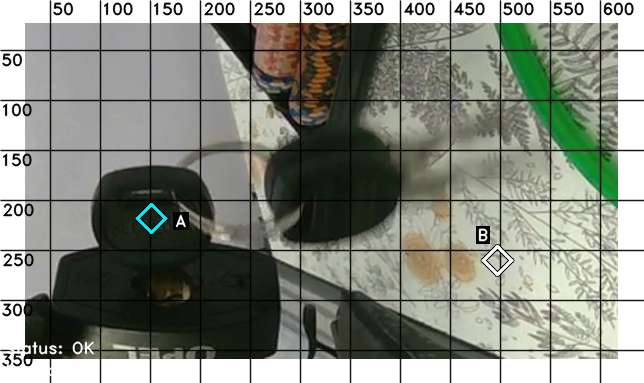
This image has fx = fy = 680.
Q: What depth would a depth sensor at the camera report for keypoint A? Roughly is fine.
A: 12 cm
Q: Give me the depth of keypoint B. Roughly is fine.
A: 43 cm
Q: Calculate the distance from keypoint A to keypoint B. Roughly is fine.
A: 34 cm
